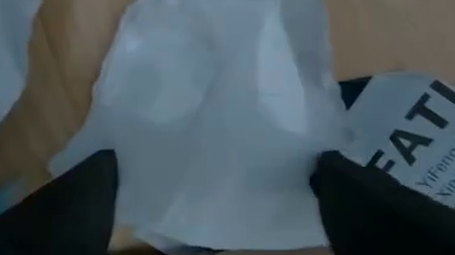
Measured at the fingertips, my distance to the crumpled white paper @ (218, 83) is 0.022 metres.
